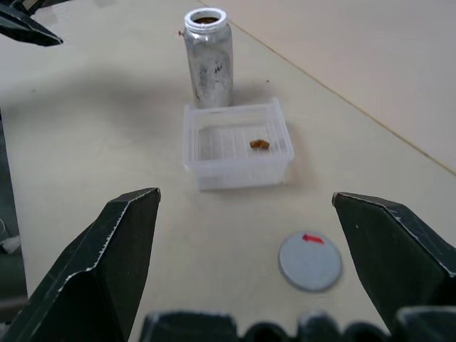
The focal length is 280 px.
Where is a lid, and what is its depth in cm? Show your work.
Position in the image: (309, 258)
Endpoints: (278, 261), (340, 261)
Span in the image = 340 - 278 = 62 px
Real span ≈ 5.1 cm
Depth = focal length * real span / span in the image = 280 * 5.1 / 62 = 23.0 cm
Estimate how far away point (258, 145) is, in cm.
31.3
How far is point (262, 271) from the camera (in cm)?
22.9
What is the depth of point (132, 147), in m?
0.33
